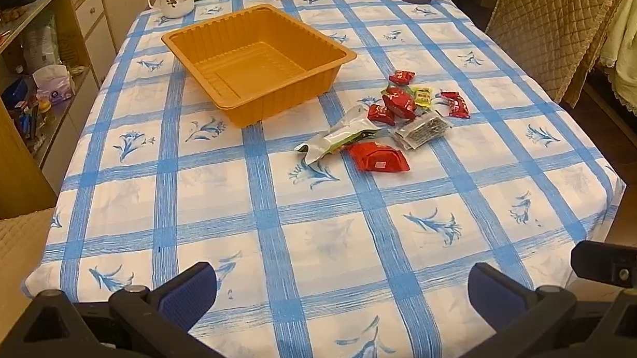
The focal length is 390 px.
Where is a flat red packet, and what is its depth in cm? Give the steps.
Pixel: (379, 156)
Endpoints: (350, 157), (405, 157)
Apparent size = 405 − 350 = 55 px
Physical size ≈ 6.6 cm
Depth = focal length × physical size / apparent size = 390 × 6.6 / 55 = 46.8 cm
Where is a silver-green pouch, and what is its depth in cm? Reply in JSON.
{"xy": [336, 140], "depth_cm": 46.9}
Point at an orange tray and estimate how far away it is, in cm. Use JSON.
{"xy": [258, 67], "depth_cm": 62.0}
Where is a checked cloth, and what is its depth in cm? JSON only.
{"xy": [248, 207], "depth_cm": 41.9}
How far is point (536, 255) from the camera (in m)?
0.387
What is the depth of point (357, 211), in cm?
42.3
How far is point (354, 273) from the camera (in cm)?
36.9
